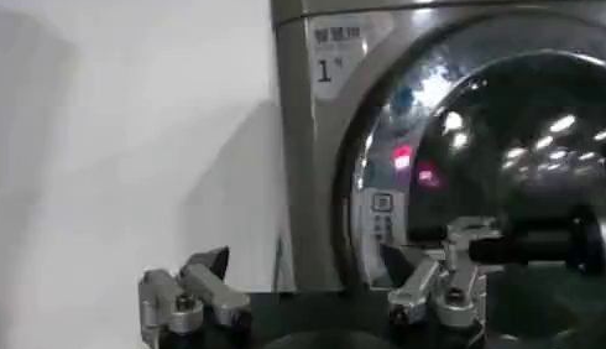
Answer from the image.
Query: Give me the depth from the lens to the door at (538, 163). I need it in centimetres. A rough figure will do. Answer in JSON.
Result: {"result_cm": 61}
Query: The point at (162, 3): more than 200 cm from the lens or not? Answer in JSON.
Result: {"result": false}
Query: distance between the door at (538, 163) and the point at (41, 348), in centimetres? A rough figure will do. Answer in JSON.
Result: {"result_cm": 131}
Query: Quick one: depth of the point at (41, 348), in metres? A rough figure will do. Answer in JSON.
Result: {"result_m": 1.14}
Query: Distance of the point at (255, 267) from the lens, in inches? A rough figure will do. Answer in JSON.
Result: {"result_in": 47}
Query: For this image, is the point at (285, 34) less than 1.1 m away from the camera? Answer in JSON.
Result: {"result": true}
